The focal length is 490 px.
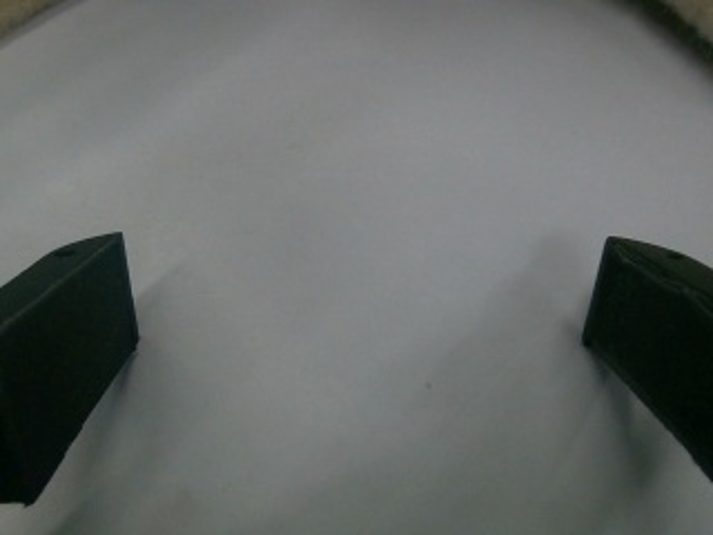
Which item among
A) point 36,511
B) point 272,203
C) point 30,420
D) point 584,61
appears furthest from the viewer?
point 584,61

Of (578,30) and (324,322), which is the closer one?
(324,322)

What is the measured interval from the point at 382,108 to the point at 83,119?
0.247ft

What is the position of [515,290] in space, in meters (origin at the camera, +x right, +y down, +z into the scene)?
(0.034, 0.005, 0.105)

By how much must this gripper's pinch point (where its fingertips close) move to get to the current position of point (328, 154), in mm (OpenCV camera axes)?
(-11, -29, 5)

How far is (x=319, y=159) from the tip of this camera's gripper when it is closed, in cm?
3.1

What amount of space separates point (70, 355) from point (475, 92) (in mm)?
112

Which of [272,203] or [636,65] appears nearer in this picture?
[272,203]

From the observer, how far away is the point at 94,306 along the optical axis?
73mm

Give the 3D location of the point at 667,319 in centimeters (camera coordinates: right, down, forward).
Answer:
(4.4, 0.7, 7.1)

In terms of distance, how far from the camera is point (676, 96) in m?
0.13

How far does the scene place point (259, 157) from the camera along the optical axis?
11.6 centimetres

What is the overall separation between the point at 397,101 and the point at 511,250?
49mm

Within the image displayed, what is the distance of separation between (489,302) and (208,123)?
7.9 centimetres

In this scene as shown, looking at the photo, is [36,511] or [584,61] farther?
[584,61]

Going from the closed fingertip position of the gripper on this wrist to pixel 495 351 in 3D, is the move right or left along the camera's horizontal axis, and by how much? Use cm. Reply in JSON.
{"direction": "right", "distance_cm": 2.4}

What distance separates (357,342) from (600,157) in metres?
0.08

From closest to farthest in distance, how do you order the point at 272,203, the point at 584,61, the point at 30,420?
the point at 30,420
the point at 272,203
the point at 584,61

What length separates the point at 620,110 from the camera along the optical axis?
5.08 inches

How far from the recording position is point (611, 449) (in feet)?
0.30

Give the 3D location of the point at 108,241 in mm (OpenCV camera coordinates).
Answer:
(-41, -4, 77)

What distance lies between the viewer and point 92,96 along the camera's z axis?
12.0 cm

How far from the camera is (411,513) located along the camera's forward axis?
0.281 feet

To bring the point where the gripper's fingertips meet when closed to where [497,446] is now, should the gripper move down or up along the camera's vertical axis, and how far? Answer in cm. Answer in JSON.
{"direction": "down", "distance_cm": 3.1}

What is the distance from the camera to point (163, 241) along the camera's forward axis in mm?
105

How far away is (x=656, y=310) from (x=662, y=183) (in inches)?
2.43

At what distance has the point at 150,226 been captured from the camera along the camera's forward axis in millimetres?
106
